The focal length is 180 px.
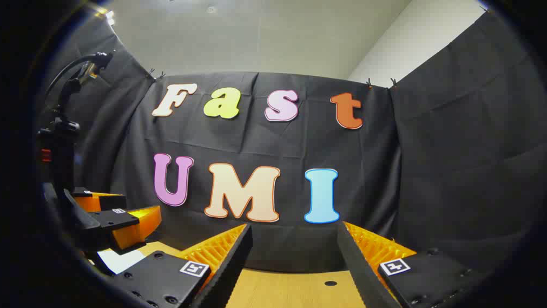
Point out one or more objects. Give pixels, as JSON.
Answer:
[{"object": "table", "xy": [296, 302]}]

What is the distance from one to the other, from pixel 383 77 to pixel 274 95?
1252 mm

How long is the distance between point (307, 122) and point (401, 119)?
0.61 metres

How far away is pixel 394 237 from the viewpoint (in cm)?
68.0

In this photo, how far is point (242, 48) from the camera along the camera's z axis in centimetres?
198.0

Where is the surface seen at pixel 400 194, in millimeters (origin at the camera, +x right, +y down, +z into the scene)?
(694, 267, 747)

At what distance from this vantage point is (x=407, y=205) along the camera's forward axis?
673mm

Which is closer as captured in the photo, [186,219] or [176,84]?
[186,219]

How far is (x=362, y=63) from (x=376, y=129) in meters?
1.67

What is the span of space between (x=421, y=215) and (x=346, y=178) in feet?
1.57

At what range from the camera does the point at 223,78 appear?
1085 millimetres

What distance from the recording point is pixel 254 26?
157.4 centimetres

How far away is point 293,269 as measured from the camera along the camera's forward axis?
0.67 m

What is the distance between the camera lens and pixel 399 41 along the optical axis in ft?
3.34

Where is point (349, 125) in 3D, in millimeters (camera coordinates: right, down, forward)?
(436, -187, 909)

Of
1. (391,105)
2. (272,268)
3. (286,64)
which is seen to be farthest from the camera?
(286,64)

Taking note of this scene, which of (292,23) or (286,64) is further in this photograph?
(286,64)

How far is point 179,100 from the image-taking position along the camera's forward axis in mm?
1006
